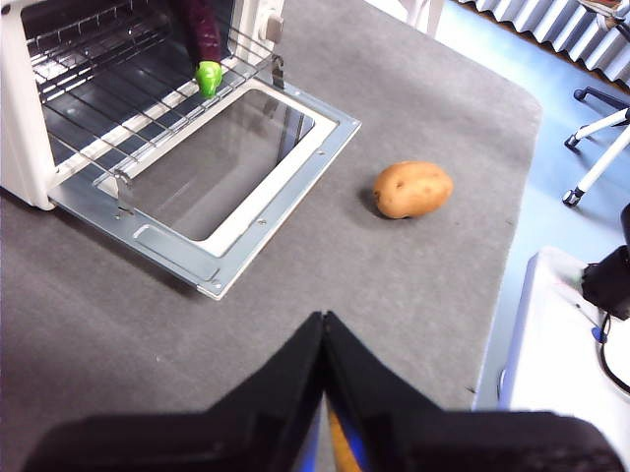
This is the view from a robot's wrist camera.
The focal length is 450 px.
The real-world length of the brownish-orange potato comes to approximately 8.9 centimeters.
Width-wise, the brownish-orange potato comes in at 6.0 centimeters.
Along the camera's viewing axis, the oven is 46.4 centimeters out.
